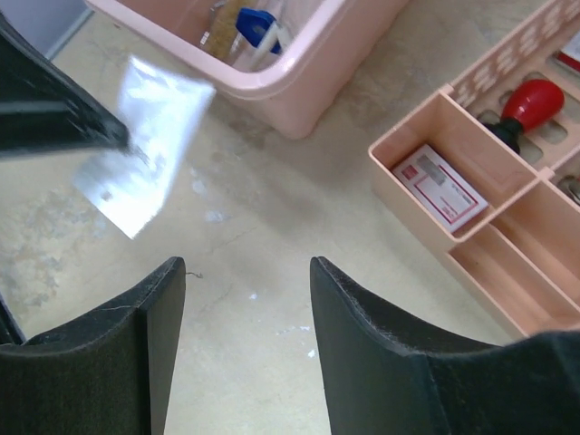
If the gripper were to line up with the orange divided organiser located at (559, 249), would it shift left or right?
Options: right | left
right
Is the pink bin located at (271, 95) left or right of the robot hand?
Options: right | left
right
gripper pushed 22 cm where it points... still short of the pink bin?
Options: Yes | No
No
Give me the depth of the orange divided organiser located at (559, 249).
Options: 48.4 cm | 86.0 cm | 15.3 cm | 27.2 cm
27.2 cm
